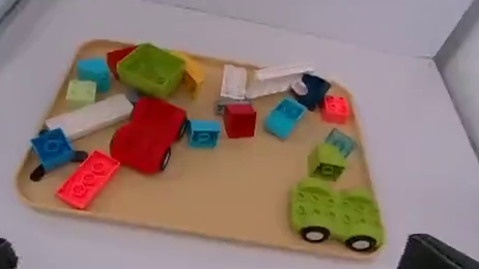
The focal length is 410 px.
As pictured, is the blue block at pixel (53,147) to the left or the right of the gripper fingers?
Left.
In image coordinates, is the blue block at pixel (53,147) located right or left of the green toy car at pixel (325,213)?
Left.
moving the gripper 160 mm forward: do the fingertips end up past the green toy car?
No.
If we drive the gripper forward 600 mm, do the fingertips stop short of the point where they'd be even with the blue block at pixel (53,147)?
No.
